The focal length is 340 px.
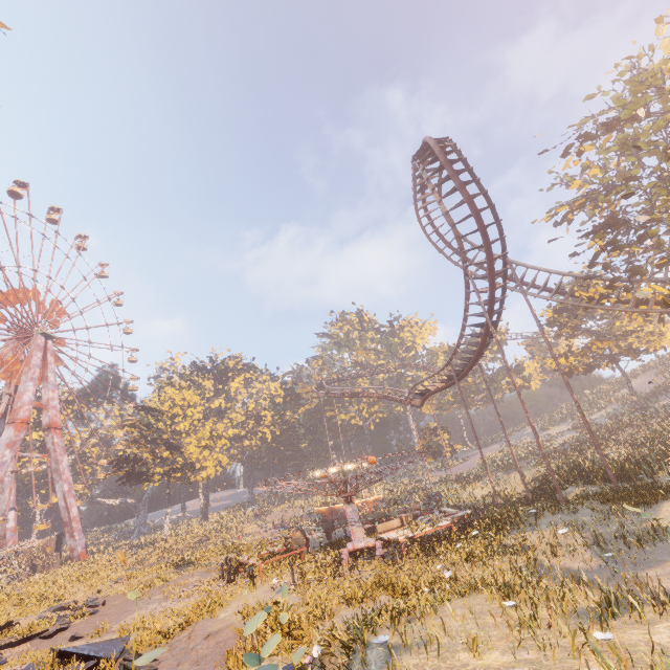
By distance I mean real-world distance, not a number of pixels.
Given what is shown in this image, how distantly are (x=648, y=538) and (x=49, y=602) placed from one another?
29619 millimetres

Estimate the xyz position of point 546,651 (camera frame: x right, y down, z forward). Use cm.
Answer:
(280, 418, 443)

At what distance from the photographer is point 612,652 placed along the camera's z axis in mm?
3945

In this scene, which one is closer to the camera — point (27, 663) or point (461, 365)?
point (27, 663)

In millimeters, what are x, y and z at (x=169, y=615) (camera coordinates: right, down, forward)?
(-6114, 10319, 12344)

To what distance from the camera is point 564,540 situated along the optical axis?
32.8ft

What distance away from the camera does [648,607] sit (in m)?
5.45

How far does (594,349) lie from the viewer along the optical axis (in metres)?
32.1

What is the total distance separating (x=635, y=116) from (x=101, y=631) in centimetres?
3380

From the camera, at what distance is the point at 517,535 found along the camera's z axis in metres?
11.5

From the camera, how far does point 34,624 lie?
579 inches

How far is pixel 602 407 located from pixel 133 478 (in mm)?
63343

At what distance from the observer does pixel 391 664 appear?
4.39 metres

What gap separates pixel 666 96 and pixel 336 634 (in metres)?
26.2

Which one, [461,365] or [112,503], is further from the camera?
[112,503]

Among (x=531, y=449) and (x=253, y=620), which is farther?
(x=531, y=449)

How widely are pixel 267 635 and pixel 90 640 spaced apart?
28.7 ft

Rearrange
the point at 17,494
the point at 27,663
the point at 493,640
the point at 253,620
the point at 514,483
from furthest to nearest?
the point at 17,494, the point at 514,483, the point at 27,663, the point at 253,620, the point at 493,640

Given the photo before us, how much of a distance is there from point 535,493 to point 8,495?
49964mm

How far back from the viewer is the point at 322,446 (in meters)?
79.0

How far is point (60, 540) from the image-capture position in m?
39.7

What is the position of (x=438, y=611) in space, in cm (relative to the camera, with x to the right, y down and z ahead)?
(200, 537, 649)

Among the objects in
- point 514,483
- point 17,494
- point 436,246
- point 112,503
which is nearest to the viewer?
point 436,246
